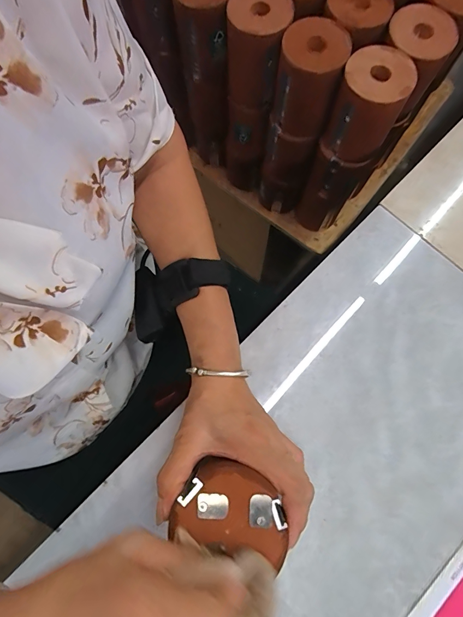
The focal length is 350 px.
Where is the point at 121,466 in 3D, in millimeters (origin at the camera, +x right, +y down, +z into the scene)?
(-105, 150, 328)

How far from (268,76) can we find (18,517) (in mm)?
632

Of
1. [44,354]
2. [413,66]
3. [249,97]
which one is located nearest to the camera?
[44,354]

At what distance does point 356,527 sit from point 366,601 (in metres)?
0.057

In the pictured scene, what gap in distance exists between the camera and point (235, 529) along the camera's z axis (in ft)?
0.742

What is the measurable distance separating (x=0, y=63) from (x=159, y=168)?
142 millimetres

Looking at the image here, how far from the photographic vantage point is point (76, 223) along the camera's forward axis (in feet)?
0.662

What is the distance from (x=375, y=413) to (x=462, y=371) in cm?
9.9

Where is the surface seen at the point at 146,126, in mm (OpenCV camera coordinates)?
(-63, -135, 257)

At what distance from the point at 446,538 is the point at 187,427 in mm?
256

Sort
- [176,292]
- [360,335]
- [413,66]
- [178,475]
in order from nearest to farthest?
1. [178,475]
2. [176,292]
3. [360,335]
4. [413,66]

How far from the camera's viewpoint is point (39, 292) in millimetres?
182

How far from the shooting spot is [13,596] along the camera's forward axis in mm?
185

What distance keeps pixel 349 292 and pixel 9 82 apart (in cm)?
31.7

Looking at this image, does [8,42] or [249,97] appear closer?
[8,42]

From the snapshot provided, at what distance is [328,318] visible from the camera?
0.356 meters

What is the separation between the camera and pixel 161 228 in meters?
0.297

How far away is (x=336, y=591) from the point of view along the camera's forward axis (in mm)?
301

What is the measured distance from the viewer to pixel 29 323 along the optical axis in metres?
0.192

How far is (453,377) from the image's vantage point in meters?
0.343

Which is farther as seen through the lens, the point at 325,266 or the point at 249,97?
the point at 249,97

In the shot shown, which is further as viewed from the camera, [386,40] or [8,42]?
[386,40]

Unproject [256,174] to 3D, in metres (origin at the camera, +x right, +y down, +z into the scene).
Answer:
(0.044, -0.239, 0.619)
